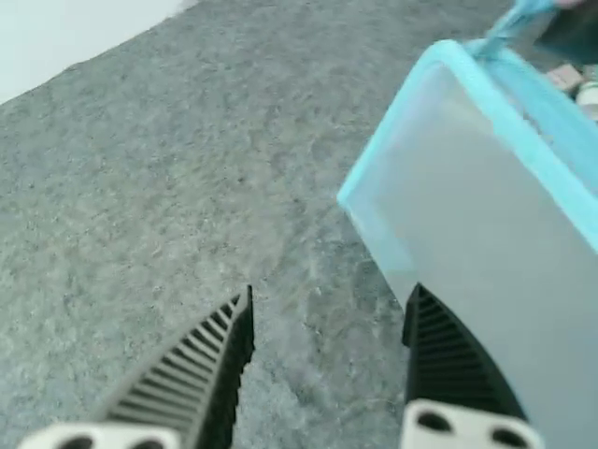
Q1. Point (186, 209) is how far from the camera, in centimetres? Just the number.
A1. 29.5

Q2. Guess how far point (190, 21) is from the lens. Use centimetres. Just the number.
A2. 36.2

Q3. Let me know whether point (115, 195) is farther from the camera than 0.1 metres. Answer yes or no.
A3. yes

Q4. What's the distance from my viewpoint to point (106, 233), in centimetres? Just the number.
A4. 30.4

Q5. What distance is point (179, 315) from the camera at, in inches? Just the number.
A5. 10.5

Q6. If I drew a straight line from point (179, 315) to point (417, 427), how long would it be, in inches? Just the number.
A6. 8.5

